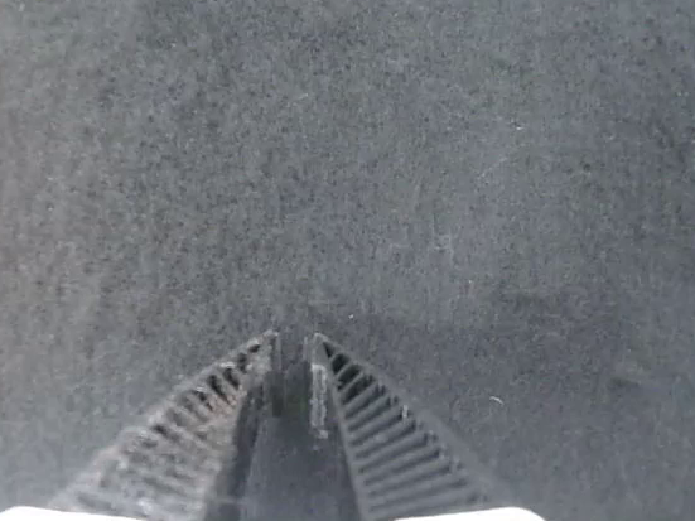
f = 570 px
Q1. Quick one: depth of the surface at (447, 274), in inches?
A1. 5.7 in

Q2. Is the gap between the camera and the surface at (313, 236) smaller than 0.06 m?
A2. no

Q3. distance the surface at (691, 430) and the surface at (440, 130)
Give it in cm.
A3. 9.9 cm

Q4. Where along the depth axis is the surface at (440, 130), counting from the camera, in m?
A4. 0.147 m

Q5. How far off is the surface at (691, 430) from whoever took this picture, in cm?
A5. 14.5 cm

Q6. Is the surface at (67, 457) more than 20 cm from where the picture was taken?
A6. no

